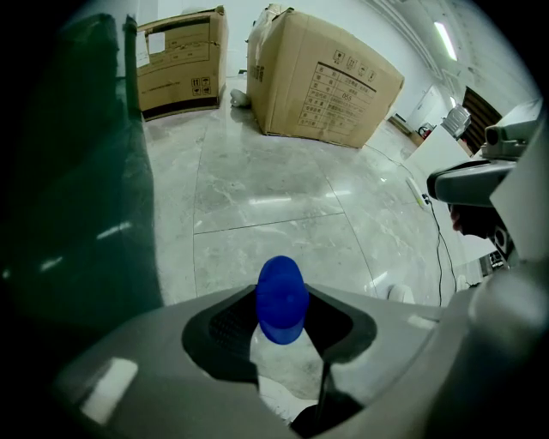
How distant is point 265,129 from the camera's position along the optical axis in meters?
0.430

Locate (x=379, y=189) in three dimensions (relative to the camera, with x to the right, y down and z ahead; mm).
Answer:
(440, -130, 454)

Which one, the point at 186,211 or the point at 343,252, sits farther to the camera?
the point at 343,252

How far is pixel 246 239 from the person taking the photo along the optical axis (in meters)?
0.257

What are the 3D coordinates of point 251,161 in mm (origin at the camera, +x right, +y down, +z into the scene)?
(-72, -178, 366)

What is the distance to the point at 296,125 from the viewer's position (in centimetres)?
43.1

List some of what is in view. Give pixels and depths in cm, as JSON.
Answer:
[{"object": "marble floor", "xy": [258, 184], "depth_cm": 32.9}]

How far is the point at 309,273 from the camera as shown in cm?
25.2

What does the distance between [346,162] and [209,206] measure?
1.786 ft

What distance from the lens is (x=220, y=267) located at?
0.222 meters

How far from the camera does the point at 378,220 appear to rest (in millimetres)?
369

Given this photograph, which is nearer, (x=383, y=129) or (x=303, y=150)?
(x=303, y=150)

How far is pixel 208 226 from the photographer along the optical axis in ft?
0.826

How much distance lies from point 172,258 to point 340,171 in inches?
22.16

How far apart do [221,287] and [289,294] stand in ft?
0.601

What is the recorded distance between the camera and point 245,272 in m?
0.228

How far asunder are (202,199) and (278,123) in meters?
0.386
